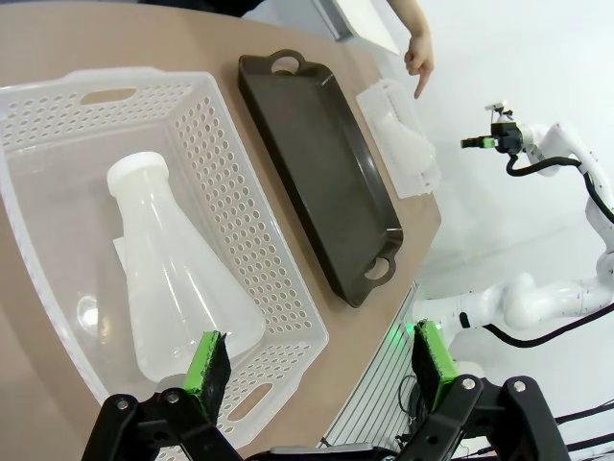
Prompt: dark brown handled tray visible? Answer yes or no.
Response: Yes.

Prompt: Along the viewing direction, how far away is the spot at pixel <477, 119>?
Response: ~150.6 centimeters.

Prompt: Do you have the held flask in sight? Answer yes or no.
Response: No.

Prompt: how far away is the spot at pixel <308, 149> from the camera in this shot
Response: ~53.5 centimeters.

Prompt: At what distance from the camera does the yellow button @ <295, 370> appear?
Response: I can't tell, because I don't see any yellow button.

